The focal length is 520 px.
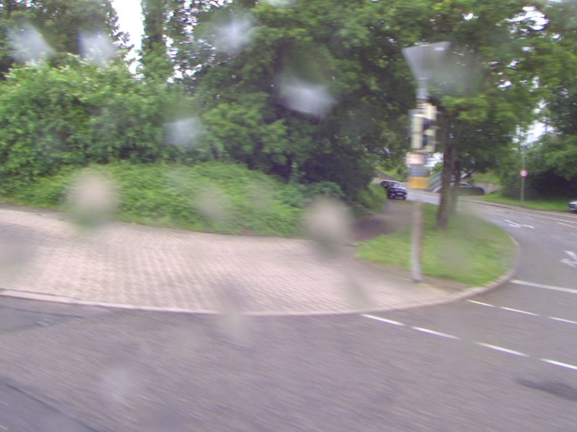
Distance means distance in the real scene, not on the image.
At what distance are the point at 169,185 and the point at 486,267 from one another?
7.69 metres

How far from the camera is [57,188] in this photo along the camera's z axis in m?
12.7

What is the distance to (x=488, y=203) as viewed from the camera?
163 feet

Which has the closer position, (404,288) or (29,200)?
(404,288)

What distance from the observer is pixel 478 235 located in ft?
66.8

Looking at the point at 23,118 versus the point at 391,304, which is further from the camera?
the point at 23,118

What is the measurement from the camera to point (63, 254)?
7.96 metres

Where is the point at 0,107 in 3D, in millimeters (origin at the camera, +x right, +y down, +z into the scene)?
(-7741, -2796, 13677)

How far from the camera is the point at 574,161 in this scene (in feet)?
148

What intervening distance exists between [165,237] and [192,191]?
2.34 m

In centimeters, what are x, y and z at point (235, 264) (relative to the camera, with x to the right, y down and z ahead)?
(-90, 80, 887)

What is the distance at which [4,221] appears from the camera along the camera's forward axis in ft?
33.6

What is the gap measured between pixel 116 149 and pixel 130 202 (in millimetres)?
2182

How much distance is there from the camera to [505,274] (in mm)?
11882

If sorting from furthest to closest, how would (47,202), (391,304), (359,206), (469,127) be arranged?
1. (359,206)
2. (469,127)
3. (47,202)
4. (391,304)

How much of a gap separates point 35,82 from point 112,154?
2919 millimetres

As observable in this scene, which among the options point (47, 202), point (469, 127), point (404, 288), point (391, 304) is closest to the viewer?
point (391, 304)

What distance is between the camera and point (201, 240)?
11.0 m

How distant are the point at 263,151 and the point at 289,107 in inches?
140

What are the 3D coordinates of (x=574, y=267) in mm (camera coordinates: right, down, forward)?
(8047, 1395, 15157)

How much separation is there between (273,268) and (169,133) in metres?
6.90

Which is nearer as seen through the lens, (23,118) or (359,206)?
(23,118)

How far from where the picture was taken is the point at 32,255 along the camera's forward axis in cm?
767
